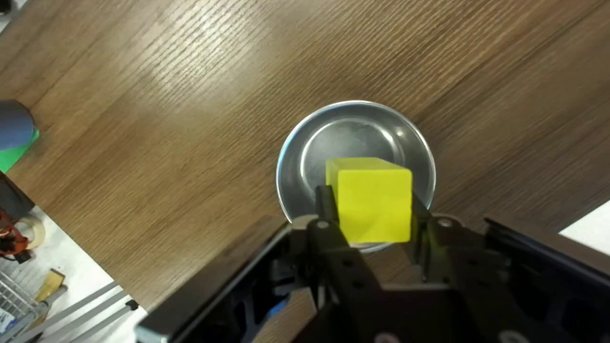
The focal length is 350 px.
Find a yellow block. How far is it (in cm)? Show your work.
Pixel: (374, 207)
Edges: (335, 201), (412, 200)
Apparent size = √((412 − 335)² + (201 − 200)²) = 77 px
Actual size ≈ 3.3 cm
Depth = focal length × actual size ÷ apparent size = 350 × 3.3 ÷ 77 = 15.0 cm
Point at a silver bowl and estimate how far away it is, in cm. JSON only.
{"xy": [350, 137], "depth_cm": 30.2}
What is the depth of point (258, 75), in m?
0.30
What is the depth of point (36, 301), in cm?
110.5
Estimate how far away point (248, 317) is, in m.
0.11
